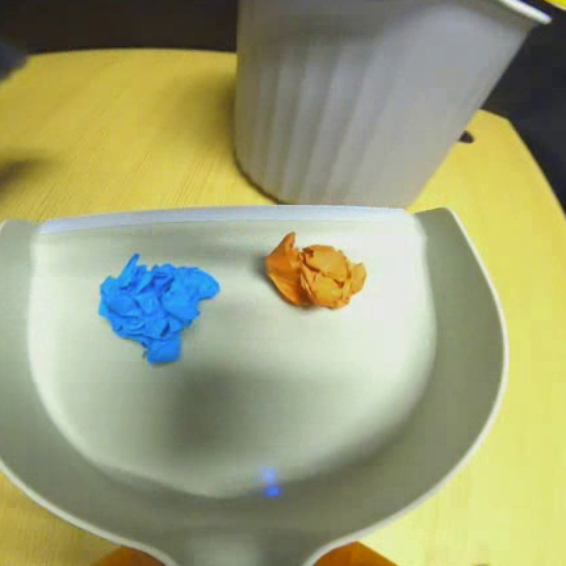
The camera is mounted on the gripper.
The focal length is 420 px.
Let me know whether the orange scrap at [317, 272] exceeds 21 millimetres in width. Yes
Find the depth of the orange scrap at [317, 272]. Give it in millimetres. A rough figure will do. Maybe 171 millimetres.
Which has the lower depth value, the grey dustpan at [237, 435] or the white ribbed garbage bin at [361, 87]? It's the grey dustpan.
Find the depth of the crumpled blue scrap at [155, 304]. Give it in millimetres. A rough figure will do. Maybe 177 millimetres.
